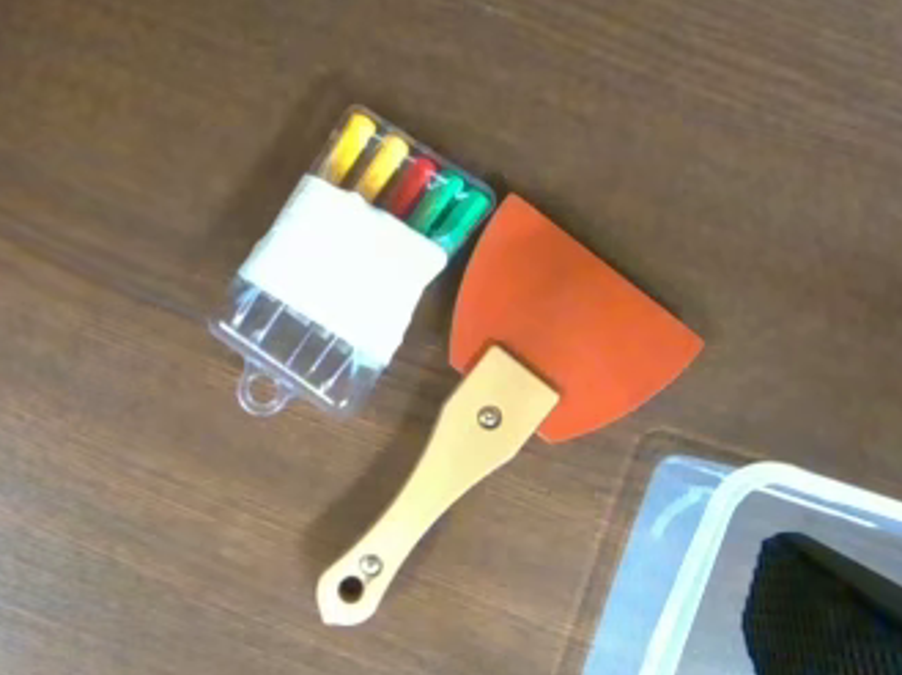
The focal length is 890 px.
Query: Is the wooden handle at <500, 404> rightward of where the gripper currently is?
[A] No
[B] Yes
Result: [B]
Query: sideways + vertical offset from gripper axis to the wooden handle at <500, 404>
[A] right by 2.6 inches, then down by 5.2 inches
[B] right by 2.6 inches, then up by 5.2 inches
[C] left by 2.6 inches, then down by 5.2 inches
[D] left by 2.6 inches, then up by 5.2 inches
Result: [A]
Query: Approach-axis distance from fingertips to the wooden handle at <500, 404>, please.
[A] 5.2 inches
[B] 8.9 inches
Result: [B]
